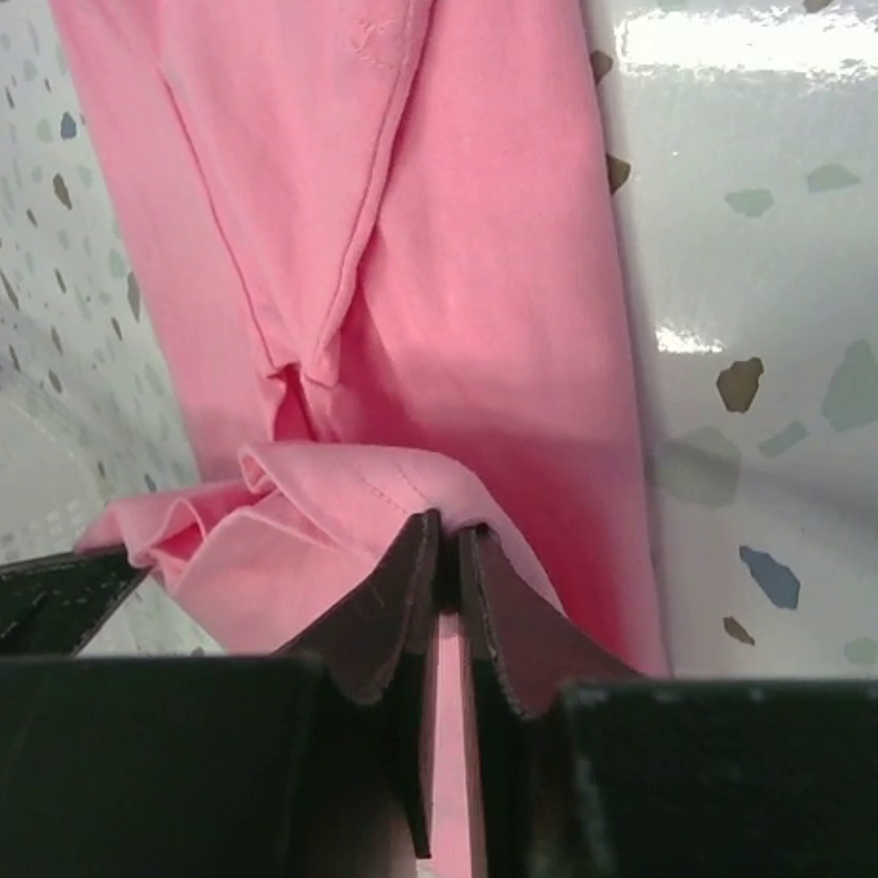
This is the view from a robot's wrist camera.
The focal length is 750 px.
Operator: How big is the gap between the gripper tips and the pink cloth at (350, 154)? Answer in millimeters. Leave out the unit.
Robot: 104
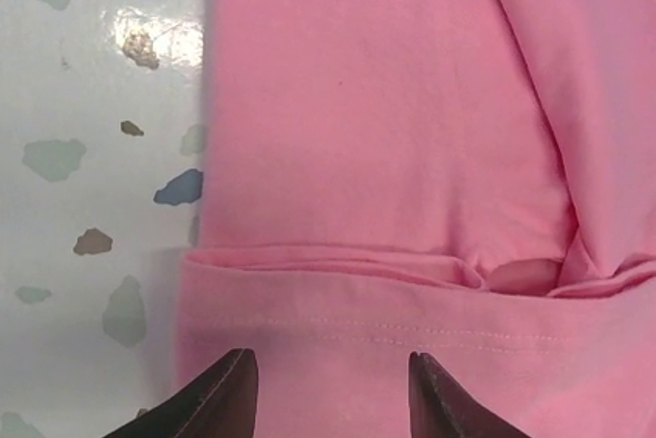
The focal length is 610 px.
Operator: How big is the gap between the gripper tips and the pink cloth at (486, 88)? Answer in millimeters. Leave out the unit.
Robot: 114
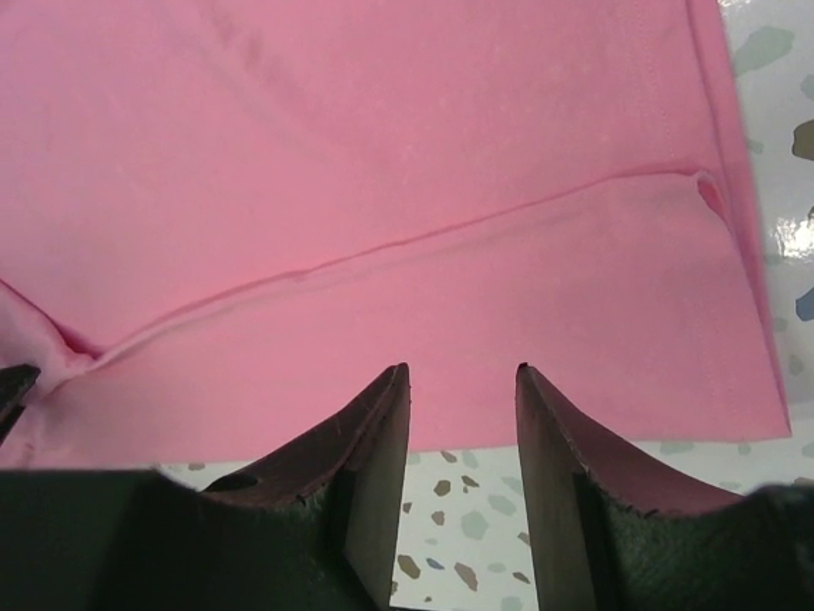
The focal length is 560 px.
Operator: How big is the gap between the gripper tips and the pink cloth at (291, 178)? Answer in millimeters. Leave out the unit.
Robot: 175
